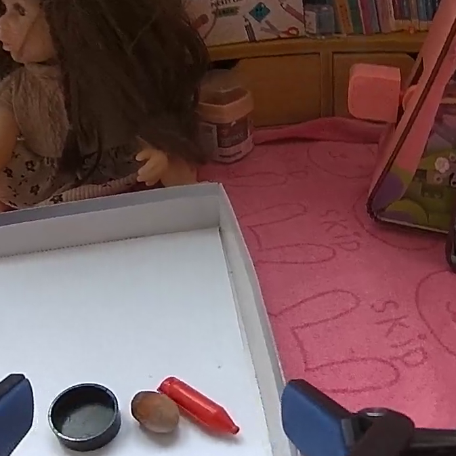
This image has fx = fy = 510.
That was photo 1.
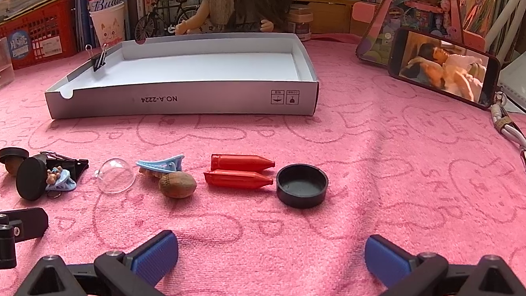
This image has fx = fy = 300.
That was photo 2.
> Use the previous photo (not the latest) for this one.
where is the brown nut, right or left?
Left.
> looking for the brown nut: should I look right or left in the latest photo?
Left.
